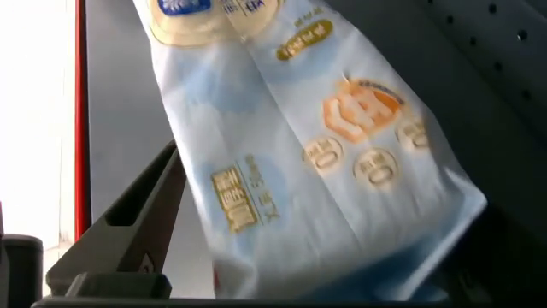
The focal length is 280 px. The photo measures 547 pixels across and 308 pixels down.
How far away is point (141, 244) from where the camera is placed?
83mm

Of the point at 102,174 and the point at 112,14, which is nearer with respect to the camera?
the point at 102,174

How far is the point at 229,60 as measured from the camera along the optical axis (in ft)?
0.30

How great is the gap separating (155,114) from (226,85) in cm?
15.1

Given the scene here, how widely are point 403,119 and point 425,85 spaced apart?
0.473 ft

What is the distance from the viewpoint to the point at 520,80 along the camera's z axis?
16.0 cm

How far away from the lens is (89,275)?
2.63 inches

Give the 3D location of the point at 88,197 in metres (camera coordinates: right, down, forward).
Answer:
(-0.131, 0.029, 0.201)

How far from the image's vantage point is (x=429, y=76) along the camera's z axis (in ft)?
0.65

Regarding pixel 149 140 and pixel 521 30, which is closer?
pixel 521 30

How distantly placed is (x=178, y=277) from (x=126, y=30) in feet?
0.76

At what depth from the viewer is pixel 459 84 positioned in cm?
18.9

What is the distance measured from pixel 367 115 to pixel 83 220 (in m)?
0.20

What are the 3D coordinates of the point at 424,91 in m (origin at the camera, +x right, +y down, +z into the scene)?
(0.104, -0.044, 0.194)

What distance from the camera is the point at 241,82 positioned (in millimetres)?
90

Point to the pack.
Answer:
[325, 162]

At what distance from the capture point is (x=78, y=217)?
0.20m

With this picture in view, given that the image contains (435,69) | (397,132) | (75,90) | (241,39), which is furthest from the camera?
(75,90)
